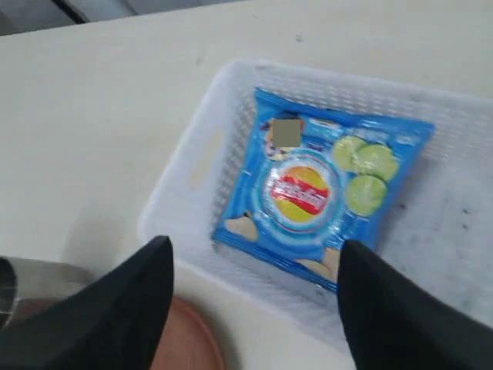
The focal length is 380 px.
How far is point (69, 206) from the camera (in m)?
0.399
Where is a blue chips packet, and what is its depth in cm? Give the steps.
Position in the image: (303, 200)
Edge pixels: (295, 274), (344, 112)
Apparent size = √((344 - 295)² + (274 - 112)²) = 169 px
True size ≈ 12.0 cm
Depth = focal length × true size / apparent size = 380 × 12.0 / 169 = 27.0 cm
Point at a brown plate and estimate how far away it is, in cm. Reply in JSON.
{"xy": [187, 347], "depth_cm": 29.9}
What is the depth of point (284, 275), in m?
0.292
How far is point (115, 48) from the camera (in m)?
0.455
